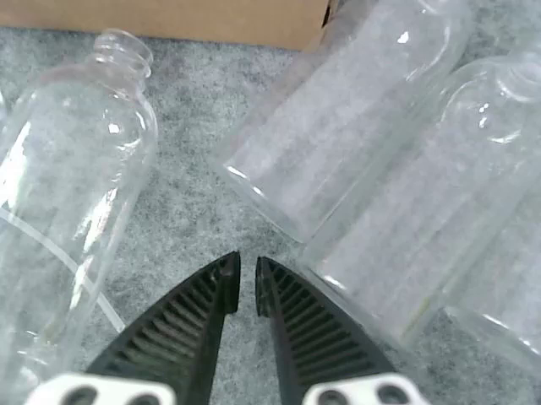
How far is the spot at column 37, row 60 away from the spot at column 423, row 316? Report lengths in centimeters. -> I get 18.0 centimeters.
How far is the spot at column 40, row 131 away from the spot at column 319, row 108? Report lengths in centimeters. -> I get 10.8 centimeters.
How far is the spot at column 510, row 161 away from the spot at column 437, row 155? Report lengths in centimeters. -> I get 2.8 centimeters.
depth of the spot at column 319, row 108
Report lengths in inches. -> About 6.0 inches.
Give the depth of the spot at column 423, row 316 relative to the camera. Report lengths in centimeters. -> Roughly 13.7 centimeters from the viewpoint.
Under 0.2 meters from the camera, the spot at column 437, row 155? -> yes
